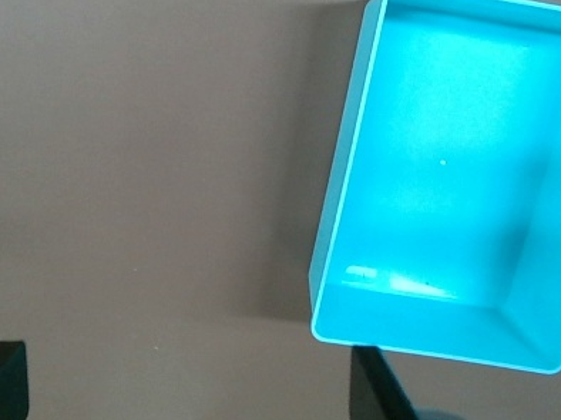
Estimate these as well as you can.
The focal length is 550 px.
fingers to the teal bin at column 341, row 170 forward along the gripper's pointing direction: 12.1 inches
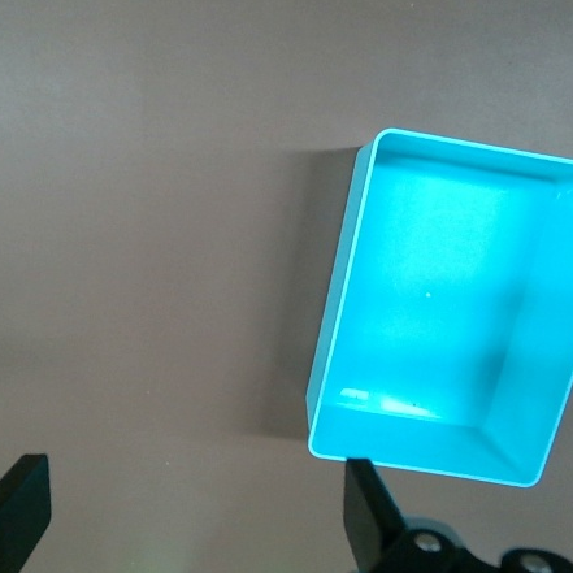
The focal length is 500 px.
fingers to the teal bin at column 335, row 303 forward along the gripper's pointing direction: 12.0 inches
